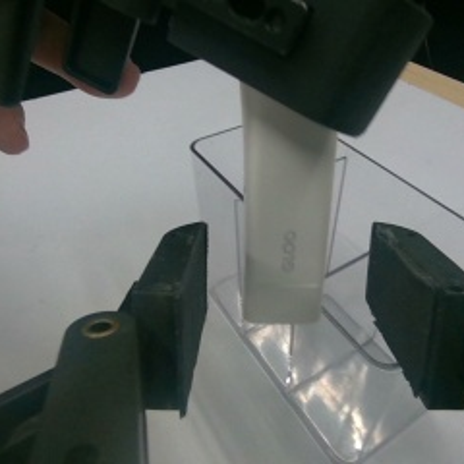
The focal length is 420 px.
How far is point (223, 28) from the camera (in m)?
0.070
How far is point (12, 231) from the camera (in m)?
0.305
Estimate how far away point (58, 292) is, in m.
0.261
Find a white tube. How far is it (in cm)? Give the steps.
Location: (289, 144)
Endpoints: (247, 204), (330, 203)
Size in pixels = √((330 − 247)² + (204 − 203)²) = 83 px
True size ≈ 1.8 cm
Distance from the camera = focal length × true size / size in pixels = 420 × 1.8 / 83 = 9.1 cm
